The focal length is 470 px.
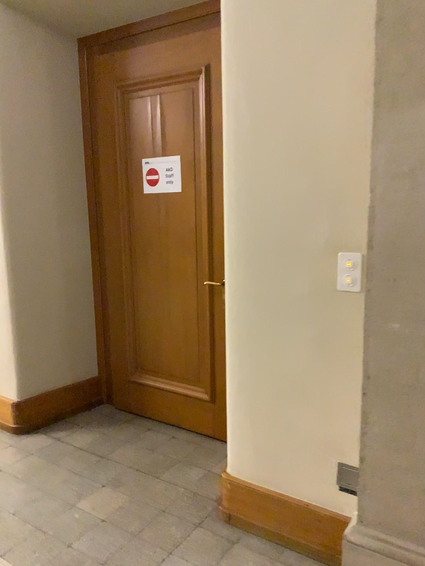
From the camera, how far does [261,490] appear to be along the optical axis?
2078 millimetres

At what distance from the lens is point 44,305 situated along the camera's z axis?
10.3 ft

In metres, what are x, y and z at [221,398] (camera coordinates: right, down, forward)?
(0.06, 0.73, 2.83)

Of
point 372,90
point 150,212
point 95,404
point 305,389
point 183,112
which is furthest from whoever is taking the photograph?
point 95,404

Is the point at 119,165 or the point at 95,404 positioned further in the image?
the point at 95,404

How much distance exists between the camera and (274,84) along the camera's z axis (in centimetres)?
179

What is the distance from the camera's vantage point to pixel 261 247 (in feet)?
6.33

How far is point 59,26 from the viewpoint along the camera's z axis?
9.68 feet

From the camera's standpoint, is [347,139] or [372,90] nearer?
[372,90]

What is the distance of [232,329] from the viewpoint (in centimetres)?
205

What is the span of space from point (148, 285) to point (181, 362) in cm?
54

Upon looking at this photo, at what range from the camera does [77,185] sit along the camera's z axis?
10.6 ft

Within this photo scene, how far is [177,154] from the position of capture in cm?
278

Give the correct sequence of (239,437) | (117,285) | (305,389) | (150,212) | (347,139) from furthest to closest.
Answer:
(117,285) → (150,212) → (239,437) → (305,389) → (347,139)

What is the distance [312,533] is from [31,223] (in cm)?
235

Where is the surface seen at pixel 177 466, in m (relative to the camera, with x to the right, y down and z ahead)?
(-0.19, 1.05, 2.61)

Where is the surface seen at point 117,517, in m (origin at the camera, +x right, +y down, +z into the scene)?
(-0.44, 1.12, 2.19)

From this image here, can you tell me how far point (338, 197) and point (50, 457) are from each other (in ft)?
7.16

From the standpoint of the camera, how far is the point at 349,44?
1.60 metres

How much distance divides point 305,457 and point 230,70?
5.29 ft

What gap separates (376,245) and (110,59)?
224 cm

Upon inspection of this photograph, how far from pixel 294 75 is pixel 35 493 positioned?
7.56ft
